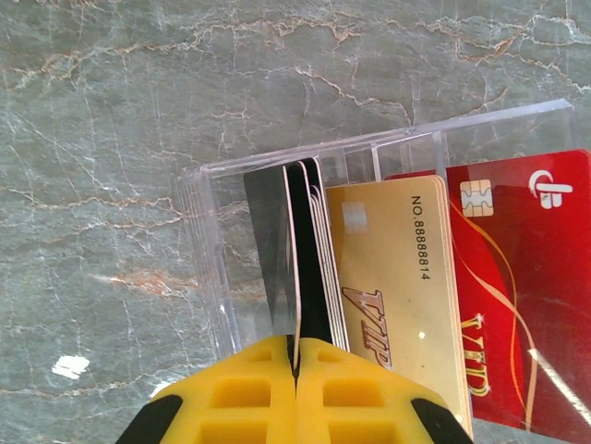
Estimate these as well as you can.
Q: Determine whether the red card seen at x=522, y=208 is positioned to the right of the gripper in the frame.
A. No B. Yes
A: B
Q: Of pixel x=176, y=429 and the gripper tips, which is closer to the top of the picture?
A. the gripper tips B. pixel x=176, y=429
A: A
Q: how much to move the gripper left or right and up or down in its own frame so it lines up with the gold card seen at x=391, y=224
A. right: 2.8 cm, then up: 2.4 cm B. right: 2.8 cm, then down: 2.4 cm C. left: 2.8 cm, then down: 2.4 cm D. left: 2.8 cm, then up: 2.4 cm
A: A
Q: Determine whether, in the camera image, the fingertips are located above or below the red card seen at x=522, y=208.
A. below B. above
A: A
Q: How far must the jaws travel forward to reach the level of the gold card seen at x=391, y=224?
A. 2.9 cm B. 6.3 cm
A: A
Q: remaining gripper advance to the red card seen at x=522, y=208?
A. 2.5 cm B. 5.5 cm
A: A
